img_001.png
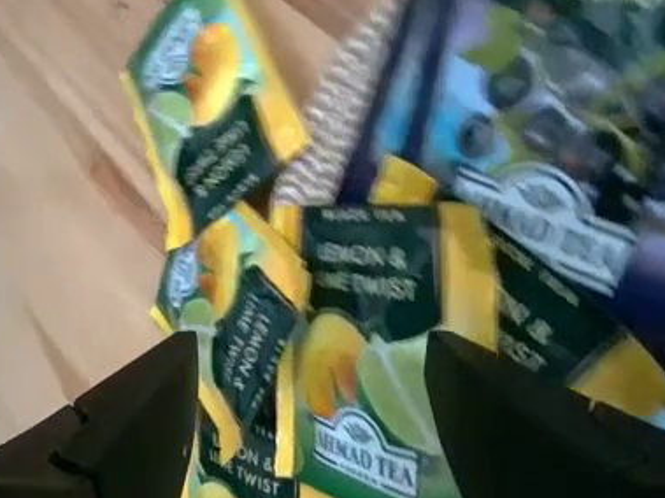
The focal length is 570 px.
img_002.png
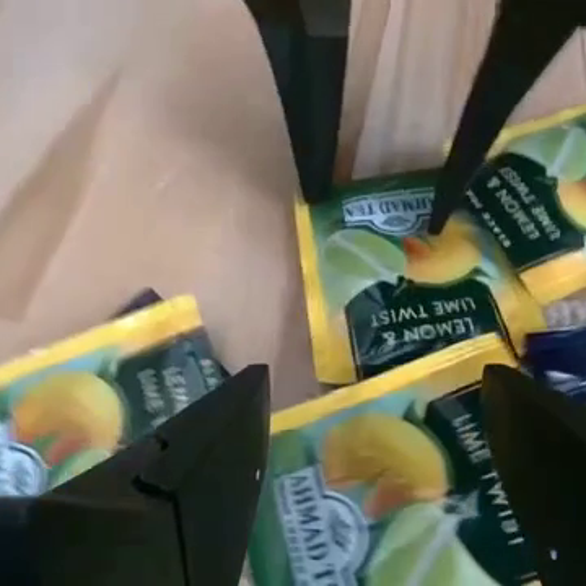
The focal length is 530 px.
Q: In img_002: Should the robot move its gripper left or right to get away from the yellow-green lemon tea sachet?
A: Left
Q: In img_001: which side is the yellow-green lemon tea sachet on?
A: Left
